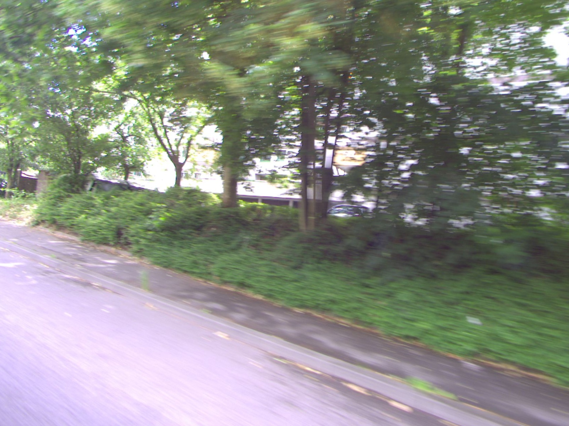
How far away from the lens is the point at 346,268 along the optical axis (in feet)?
22.9

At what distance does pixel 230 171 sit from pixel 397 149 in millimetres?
5340

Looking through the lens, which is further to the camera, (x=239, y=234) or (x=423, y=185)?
(x=239, y=234)

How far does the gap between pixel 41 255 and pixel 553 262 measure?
9956 millimetres

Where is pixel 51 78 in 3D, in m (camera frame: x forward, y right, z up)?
(6.01, -3.76, 2.09)

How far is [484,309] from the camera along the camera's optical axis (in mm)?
5139

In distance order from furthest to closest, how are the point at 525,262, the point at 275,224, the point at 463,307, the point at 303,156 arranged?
1. the point at 275,224
2. the point at 303,156
3. the point at 525,262
4. the point at 463,307

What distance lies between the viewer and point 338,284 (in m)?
6.05

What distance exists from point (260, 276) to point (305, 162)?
9.32 ft

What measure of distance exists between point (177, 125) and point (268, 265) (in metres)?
3.78

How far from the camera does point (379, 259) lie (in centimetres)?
627

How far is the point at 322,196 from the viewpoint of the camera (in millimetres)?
8143

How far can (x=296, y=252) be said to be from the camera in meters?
7.28

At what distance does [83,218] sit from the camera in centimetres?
1070

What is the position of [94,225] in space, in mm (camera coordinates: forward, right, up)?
(10207, -5290, -341)

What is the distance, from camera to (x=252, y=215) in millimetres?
11414

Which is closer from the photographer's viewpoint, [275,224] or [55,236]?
[275,224]

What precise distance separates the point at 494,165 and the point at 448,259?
116 inches

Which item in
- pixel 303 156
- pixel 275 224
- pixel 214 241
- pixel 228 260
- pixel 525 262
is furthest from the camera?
pixel 275 224

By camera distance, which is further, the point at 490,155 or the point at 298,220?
the point at 298,220

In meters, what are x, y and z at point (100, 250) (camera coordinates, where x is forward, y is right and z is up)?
(9.53, -4.81, -0.95)

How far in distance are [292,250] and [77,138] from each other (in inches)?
341

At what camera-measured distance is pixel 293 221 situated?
31.3 feet
